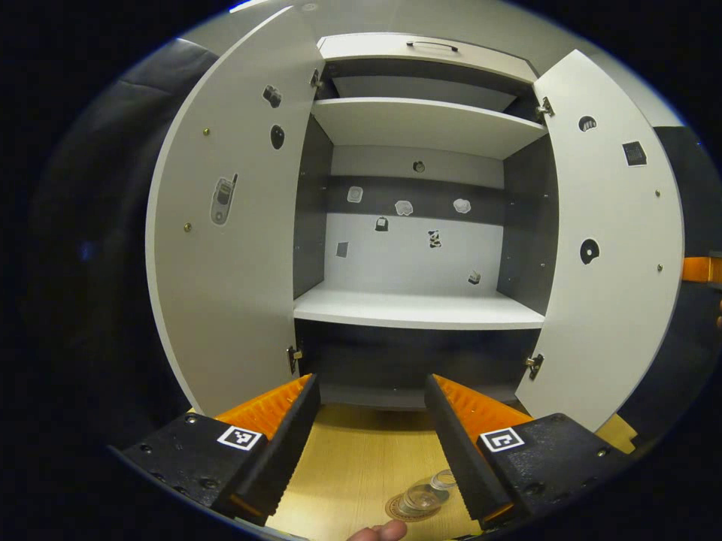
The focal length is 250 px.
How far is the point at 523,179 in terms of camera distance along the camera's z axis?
461mm

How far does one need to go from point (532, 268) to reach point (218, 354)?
0.577 metres

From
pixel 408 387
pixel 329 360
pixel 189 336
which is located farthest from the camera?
pixel 329 360

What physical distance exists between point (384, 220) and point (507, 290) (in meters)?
0.395

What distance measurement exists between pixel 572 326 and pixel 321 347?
577 millimetres

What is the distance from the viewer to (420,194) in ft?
1.994

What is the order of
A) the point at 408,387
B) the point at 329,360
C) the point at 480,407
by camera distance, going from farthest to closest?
the point at 329,360 > the point at 408,387 > the point at 480,407

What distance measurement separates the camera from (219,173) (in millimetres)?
174

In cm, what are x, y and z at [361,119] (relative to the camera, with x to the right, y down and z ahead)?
(-0.5, -38.4, 44.0)

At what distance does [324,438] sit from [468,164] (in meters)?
0.879

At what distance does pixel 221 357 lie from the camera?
0.196 meters

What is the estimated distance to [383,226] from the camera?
63.1cm

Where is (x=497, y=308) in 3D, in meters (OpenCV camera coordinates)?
(0.283, 0.089, 0.436)

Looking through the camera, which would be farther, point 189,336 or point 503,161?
point 503,161

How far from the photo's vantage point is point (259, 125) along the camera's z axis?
21.2 centimetres

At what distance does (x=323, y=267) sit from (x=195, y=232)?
0.496m

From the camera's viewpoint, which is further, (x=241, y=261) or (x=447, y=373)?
(x=447, y=373)

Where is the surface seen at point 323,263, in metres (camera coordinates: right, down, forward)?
(-0.102, -0.022, 0.651)

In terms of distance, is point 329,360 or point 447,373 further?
point 329,360

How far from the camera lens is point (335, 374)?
1.600 feet

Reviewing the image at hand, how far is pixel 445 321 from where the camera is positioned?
364 millimetres

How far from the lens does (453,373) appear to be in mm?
486

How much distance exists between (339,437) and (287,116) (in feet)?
2.253
